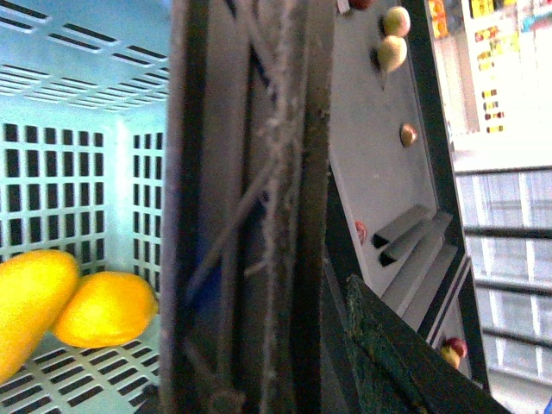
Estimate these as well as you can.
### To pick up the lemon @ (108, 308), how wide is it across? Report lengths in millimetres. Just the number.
67

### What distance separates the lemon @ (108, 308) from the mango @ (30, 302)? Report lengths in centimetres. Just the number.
6

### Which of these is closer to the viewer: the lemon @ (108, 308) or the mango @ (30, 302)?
mango

